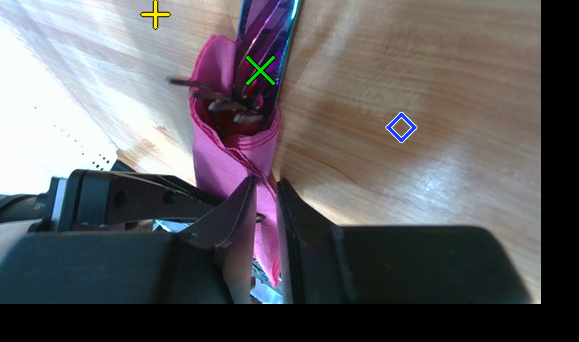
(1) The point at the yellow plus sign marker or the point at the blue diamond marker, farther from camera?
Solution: point at the yellow plus sign marker
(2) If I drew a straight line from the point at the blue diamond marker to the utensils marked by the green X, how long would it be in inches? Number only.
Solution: 1.9
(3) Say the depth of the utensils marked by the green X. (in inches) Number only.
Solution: 3.7
